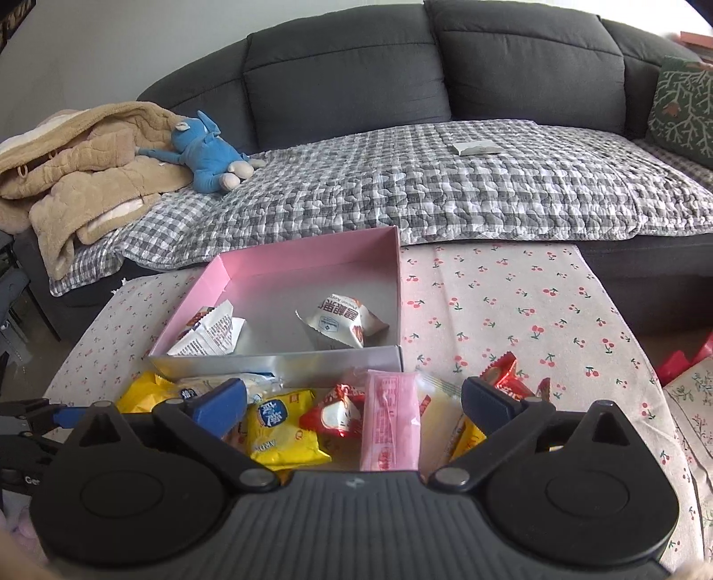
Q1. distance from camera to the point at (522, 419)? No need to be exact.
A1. 8 cm

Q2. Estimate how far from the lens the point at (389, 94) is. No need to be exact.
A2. 76 cm

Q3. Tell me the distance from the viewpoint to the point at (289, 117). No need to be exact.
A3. 82 cm

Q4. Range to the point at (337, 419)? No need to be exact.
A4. 22 cm

